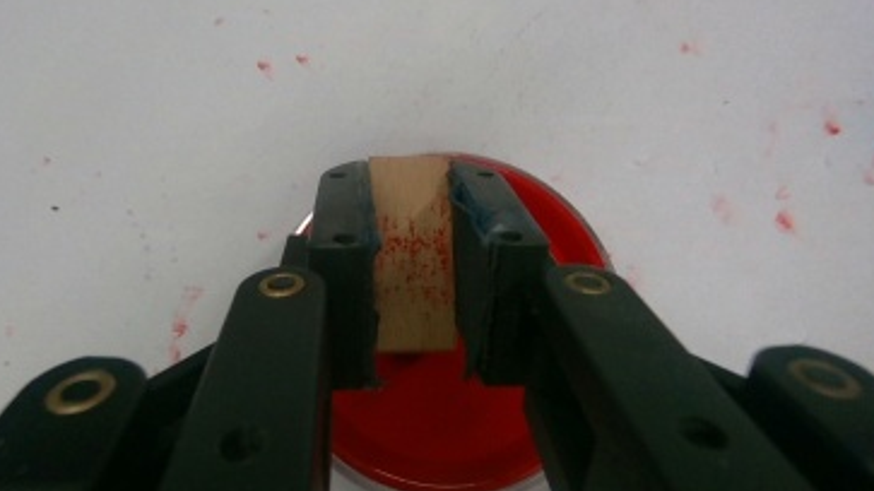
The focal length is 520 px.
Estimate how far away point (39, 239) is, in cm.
14.9
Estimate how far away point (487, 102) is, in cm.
14.6
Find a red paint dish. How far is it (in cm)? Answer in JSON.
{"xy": [427, 434], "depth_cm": 11.1}
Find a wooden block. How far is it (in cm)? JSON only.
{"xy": [412, 270], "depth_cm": 10.3}
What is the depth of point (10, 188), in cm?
15.5
